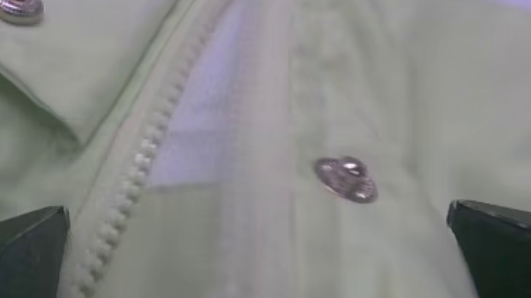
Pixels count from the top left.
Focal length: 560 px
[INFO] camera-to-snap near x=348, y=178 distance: 9.8 centimeters.
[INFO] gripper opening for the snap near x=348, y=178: 1.2 centimeters.
